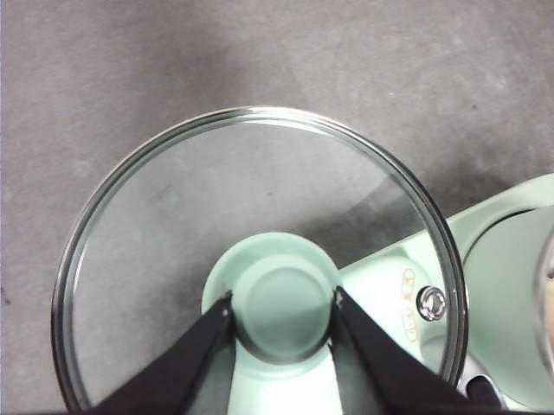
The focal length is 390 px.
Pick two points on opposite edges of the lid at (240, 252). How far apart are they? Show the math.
Real span ≈ 14.8 cm
Edge pixels: (61, 265), (451, 238)
Apparent span = sqrt((451 - 61)^2 + (265 - 238)^2) = 391 px
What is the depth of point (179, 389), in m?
0.073
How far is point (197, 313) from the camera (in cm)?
33.6
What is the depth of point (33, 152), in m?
0.345
